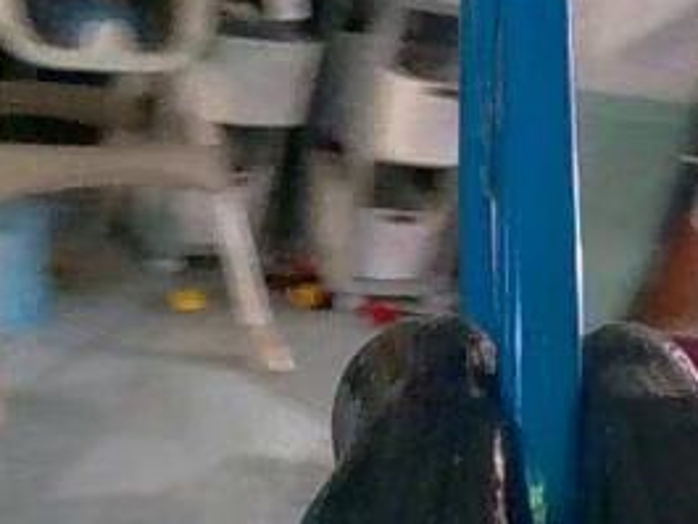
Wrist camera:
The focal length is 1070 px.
The camera sees the point at 362,462 at a depth of 70 millimeters.
In this image, the depth of the point at 509,522 is roughly 72 millimeters.
The distance from the camera to the point at 525,483 is 74 millimeters.
In this image, the depth of the point at 478,496 is roughly 67 millimeters.
distance from the point at 525,483 to the point at 491,383 is roughly 9 millimeters
